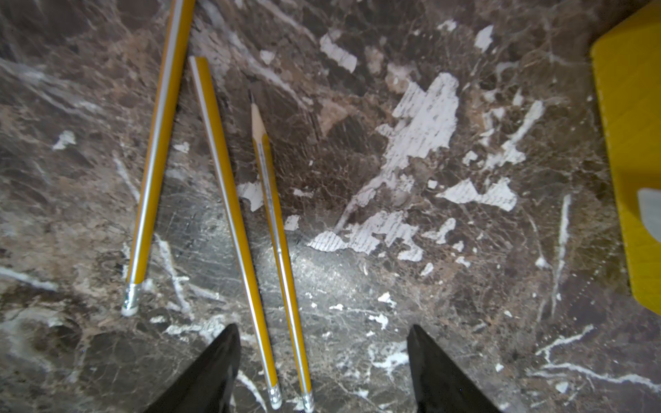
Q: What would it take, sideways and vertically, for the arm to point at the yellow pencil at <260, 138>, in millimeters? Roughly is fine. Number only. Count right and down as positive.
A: [-29, -66]
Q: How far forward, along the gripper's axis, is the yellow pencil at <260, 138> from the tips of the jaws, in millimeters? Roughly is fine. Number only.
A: 46
